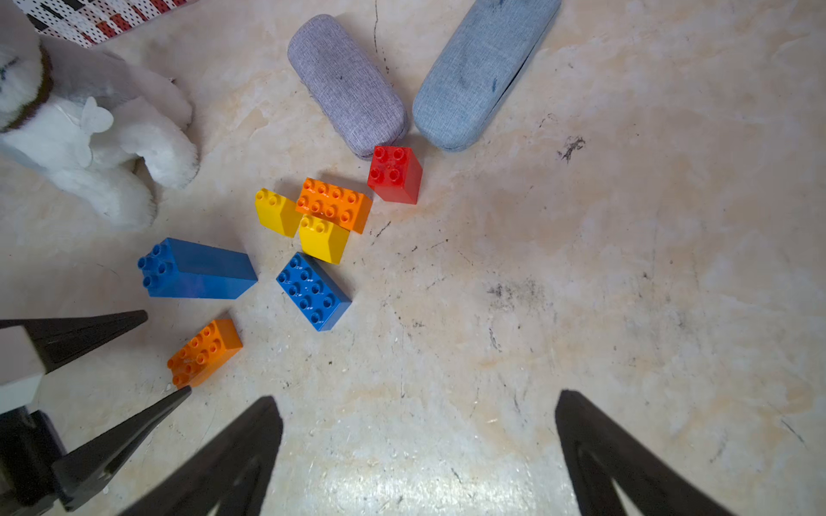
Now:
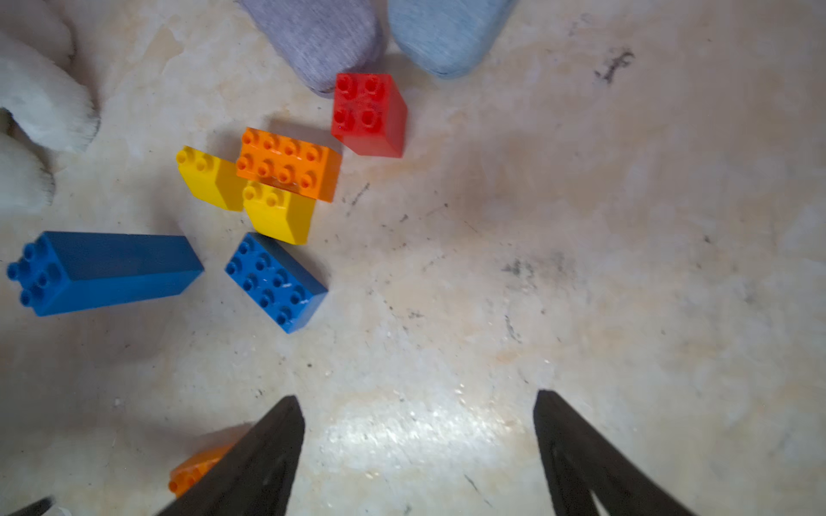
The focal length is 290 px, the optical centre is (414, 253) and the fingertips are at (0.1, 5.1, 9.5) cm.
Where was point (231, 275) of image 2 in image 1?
[281, 283]
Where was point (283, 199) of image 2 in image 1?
[327, 228]
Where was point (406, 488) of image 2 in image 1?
[400, 477]
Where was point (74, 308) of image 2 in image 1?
[174, 295]
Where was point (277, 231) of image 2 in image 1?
[320, 252]
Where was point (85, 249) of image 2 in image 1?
[188, 252]
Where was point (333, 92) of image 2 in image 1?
[371, 157]
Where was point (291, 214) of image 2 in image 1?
[332, 239]
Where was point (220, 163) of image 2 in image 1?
[285, 201]
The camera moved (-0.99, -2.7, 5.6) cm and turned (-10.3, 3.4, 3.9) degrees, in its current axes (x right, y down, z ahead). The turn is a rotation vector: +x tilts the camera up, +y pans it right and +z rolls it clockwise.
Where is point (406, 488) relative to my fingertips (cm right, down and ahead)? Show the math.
In image 1: (400, 477)
Lens distortion: small
With the camera's turn undone = (400, 477) rotated by (10.3, -3.4, -3.9) degrees = (397, 405)
Shift in y = 405 - 488 = -83 px
Pixels from centre = 405 - 253 = 152 px
Depth = (focal length * move down - pixels from centre * move ahead) / shift = (290 * (-2.7) - 152 * 5.6) / (-83) = (-783 - 851.2) / (-83) = -1634.2 / (-83) = 19.7 cm
Right of the camera ≈ -0.6 cm
Down from the camera ≈ 15.0 cm
From the fingertips = (right, down, depth) - fingertips = (-0.6, 15.0, 19.7) - (0.1, 5.1, 9.5) = (-0.7, 9.9, 10.2) cm
If I closed now, would that point be between the fingertips? no
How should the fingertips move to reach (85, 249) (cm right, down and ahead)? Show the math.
In image 1: (188, 252)
Lens distortion: small
With the camera's turn undone = (188, 252) rotated by (10.3, -3.4, -3.9) degrees = (155, 215)
Shift in x = 155 - 85 = 70 px
Pixels from centre = 155 - 414 = -259 px
Depth = (focal length * move right - pixels from centre * move ahead) / shift = (290 * (-0.99) - (-259) * 5.6) / 70 = (-287.1 - (-1450.4)) / 70 = 1163.3 / 70 = 16.6 cm
Right of the camera ≈ -19.0 cm
Down from the camera ≈ -0.2 cm
From the fingertips = (right, down, depth) - fingertips = (-19.0, -0.2, 16.6) - (0.1, 5.1, 9.5) = (-19.1, -5.3, 7.1) cm
If I closed now, would that point be between the fingertips? no
